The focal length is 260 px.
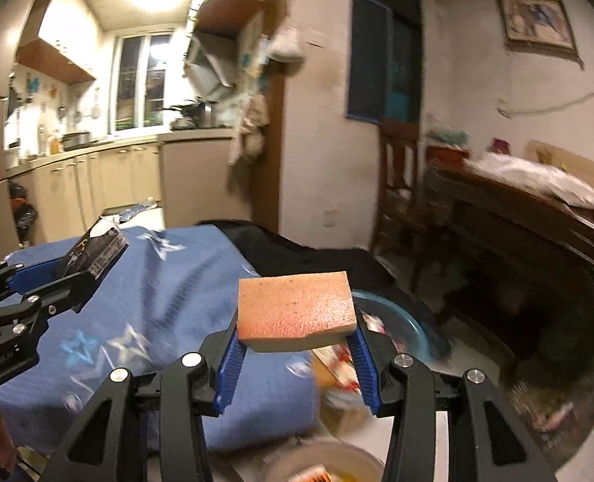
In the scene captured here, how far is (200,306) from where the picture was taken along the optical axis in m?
0.462

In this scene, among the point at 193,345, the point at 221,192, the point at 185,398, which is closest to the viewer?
the point at 185,398

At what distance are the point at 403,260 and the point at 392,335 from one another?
3.968 feet

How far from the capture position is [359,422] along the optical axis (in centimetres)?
65.7

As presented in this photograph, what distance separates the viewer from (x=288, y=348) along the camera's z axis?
0.355 ft

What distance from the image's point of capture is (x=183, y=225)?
1.358 m

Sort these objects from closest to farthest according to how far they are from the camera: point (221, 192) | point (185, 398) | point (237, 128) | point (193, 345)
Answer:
point (185, 398)
point (193, 345)
point (237, 128)
point (221, 192)

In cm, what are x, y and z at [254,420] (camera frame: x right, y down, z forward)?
(-5.8, 24.3, 28.0)

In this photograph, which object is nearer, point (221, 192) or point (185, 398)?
point (185, 398)

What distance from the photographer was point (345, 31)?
1029 millimetres

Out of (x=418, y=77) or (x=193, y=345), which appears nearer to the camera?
(x=193, y=345)

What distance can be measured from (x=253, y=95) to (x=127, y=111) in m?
2.415

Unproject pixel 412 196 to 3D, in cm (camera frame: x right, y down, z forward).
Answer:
(78.2, -30.2, 159.3)

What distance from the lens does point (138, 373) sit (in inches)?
9.78

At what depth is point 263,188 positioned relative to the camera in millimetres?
1353

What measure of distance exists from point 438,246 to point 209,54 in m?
2.162

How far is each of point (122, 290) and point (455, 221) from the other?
3.057 feet

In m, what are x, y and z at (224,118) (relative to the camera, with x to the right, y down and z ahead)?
(-0.636, -1.074, 1.992)

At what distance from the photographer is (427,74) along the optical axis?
1.485 metres

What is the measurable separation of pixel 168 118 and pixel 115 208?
4.183 ft

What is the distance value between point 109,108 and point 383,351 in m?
3.523

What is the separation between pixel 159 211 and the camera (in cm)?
245.5

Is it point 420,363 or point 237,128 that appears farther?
point 237,128
